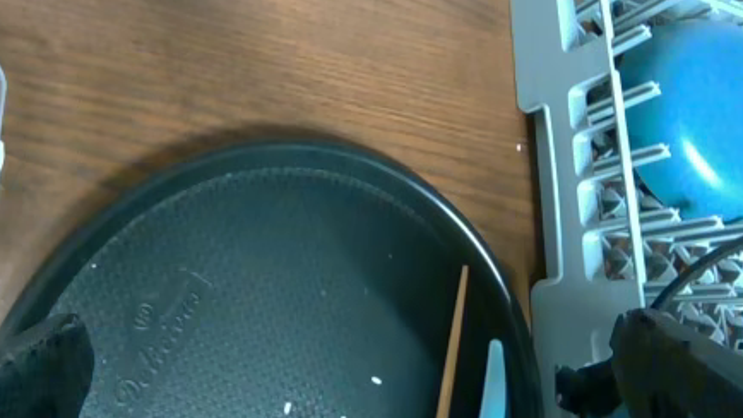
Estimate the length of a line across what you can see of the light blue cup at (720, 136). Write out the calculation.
Physical span: about 17.5 cm
Edge pixels: (704, 20), (732, 217)
Apparent span = sqrt((732 - 704)^2 + (217 - 20)^2) = 199 px
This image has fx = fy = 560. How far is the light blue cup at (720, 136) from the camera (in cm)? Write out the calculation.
Distance = focal length * physical span / apparent span = 560 * 17.5 / 199 = 49.2 cm
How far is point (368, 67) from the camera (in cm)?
45.0
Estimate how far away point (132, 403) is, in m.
0.312
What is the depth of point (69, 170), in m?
0.333
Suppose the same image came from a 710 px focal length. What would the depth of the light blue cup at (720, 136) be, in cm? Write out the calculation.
Distance = focal length * physical span / apparent span = 710 * 17.5 / 199 = 62.4 cm
